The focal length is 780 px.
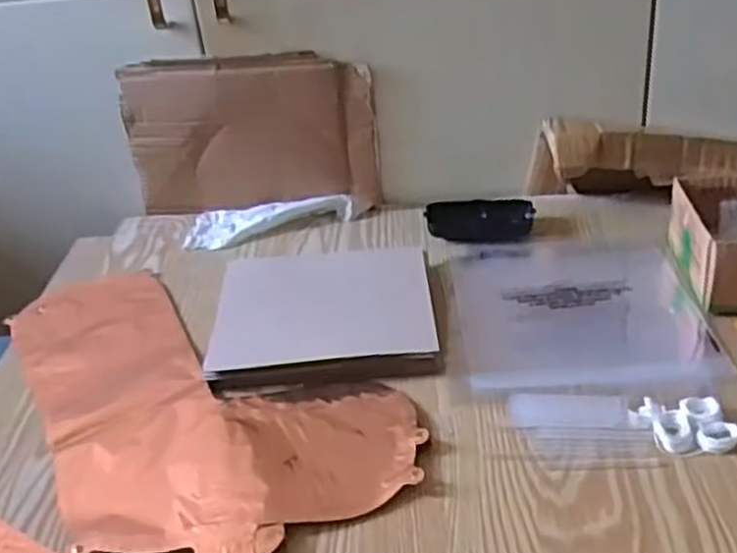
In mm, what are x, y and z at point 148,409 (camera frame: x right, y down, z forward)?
(-181, 109, 640)

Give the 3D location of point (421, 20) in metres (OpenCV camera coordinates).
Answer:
(0.055, -0.266, 0.811)

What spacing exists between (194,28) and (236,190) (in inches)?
7.51

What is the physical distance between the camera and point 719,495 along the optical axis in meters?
0.523

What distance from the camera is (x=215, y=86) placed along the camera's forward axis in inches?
33.39

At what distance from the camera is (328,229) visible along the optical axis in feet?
2.853

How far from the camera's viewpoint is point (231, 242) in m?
0.868

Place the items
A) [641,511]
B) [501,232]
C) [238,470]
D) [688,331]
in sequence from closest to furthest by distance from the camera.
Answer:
[641,511] < [238,470] < [688,331] < [501,232]

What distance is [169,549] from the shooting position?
1.696ft

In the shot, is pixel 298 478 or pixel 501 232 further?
pixel 501 232

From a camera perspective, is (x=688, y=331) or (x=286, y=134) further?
(x=286, y=134)

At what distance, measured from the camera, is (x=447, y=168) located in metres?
0.896

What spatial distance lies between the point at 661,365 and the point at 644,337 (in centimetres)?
3.9

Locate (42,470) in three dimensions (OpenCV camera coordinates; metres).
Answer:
(-0.249, 0.148, 0.594)

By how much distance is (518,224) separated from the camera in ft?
2.717

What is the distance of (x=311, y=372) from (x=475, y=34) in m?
0.402

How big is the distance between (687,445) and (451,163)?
436mm

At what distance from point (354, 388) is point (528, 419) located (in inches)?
5.50

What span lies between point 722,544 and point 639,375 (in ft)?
0.506

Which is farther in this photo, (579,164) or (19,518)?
(579,164)

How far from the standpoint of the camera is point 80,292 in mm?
809

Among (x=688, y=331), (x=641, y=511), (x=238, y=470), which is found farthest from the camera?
(x=688, y=331)

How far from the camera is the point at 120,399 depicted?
656 mm
